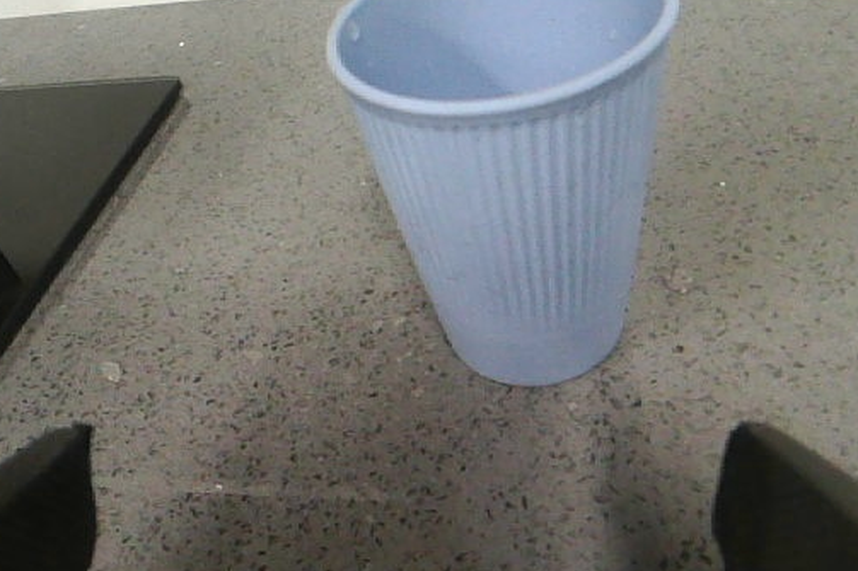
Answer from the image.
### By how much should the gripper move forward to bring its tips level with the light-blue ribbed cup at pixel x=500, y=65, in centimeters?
About 14.7 centimeters.

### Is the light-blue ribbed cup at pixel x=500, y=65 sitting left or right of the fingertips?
I'd say right.

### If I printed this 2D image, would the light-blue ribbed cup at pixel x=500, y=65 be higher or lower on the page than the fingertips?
The light-blue ribbed cup at pixel x=500, y=65 is higher in the 2D image.

